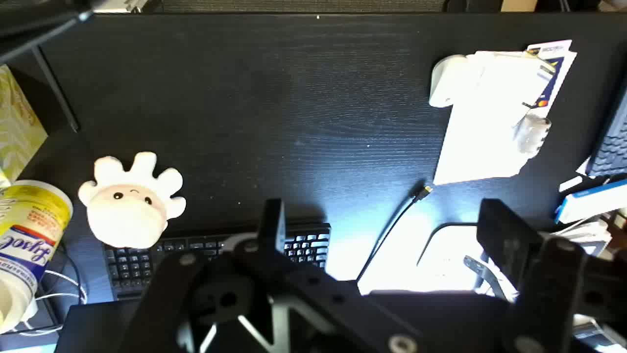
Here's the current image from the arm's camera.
Locate the wood-grained black bench and estimate the distance from the camera (m). Don't guess: give "not visible" if it isn't shown.
x=293, y=98, 0.605 m
In this image, which is closer: the surface at x=226, y=141 or the surface at x=461, y=223?
surface at x=226, y=141
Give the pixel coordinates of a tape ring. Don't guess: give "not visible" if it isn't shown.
not visible
